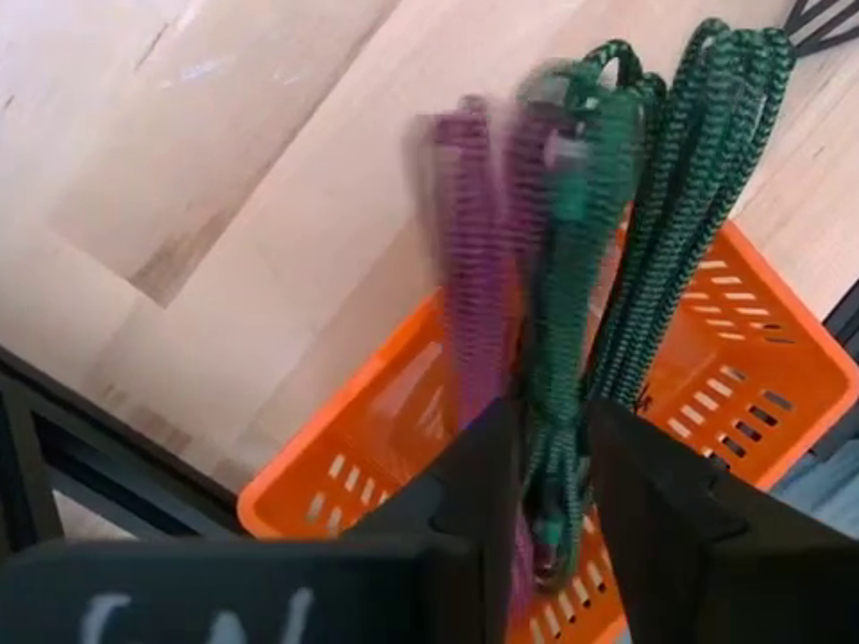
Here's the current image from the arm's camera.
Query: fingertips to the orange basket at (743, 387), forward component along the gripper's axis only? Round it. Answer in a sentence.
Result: To be level with the orange basket at (743, 387), the gripper must still advance 3 in.
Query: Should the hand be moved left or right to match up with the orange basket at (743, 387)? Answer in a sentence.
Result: With the gripper as reference, the orange basket at (743, 387) sits to the right.
